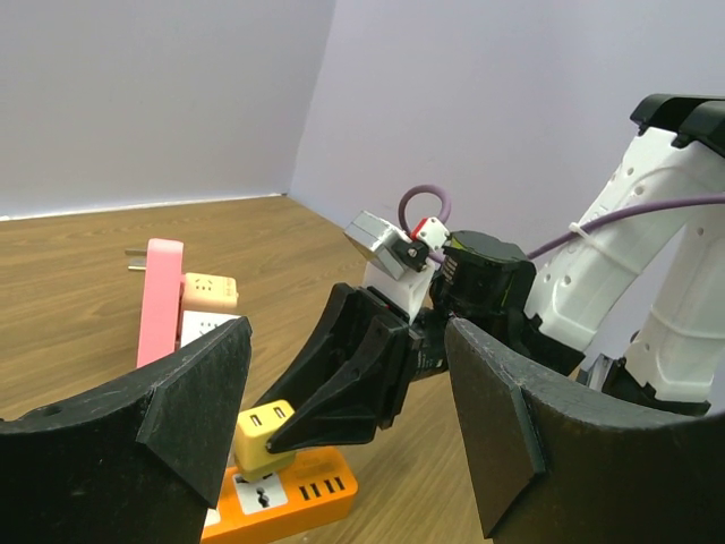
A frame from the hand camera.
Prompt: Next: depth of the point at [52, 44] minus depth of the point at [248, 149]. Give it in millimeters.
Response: -345mm

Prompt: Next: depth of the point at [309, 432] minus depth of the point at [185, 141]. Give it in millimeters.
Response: -450mm

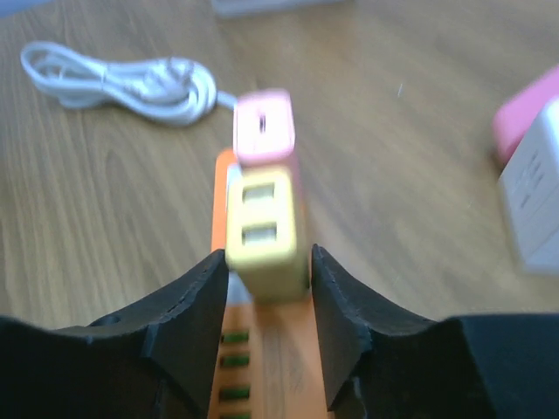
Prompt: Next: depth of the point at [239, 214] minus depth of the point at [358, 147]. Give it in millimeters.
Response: -113mm

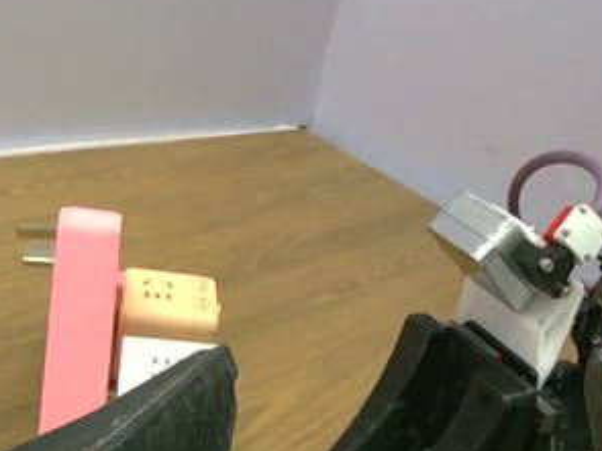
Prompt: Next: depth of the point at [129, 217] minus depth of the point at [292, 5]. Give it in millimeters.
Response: -240mm

